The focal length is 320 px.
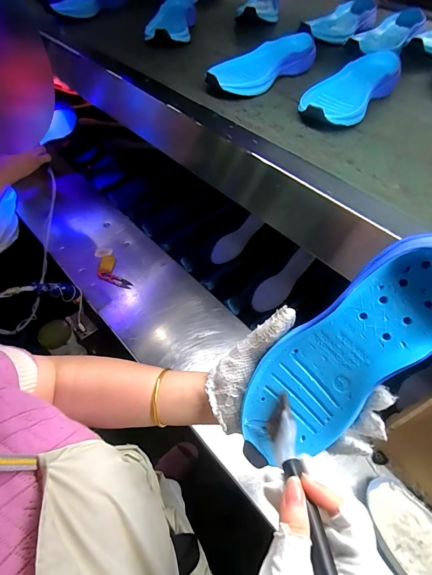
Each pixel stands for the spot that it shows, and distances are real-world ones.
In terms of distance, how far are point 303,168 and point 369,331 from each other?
238 mm

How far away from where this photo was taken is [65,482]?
0.220 meters

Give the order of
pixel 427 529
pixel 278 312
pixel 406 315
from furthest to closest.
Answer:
pixel 427 529 → pixel 278 312 → pixel 406 315

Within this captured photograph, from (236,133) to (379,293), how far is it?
322 millimetres

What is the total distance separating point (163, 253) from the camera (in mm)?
929

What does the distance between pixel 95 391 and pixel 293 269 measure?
0.613 meters

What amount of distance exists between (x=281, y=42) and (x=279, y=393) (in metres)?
0.616

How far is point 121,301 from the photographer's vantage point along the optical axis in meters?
0.809

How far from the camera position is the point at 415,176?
0.411m

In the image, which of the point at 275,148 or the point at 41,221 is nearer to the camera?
the point at 275,148

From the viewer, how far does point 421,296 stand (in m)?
0.240

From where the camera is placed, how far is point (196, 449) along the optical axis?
1214mm

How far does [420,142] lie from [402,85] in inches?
7.55

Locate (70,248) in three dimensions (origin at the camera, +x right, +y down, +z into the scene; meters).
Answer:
(-0.422, -0.113, 0.934)

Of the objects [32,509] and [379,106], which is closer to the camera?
[32,509]

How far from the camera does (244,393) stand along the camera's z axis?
0.310 metres

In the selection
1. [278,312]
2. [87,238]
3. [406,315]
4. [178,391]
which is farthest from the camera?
[87,238]

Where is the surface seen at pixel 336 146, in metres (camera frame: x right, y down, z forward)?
(0.169, -0.197, 0.450)

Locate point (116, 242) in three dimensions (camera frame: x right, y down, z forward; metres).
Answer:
(-0.287, -0.131, 0.929)

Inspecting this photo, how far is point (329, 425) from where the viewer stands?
11.13 inches

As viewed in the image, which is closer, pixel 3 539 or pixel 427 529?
pixel 3 539

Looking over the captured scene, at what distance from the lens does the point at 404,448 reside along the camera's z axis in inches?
22.06

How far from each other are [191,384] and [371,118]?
0.478 metres
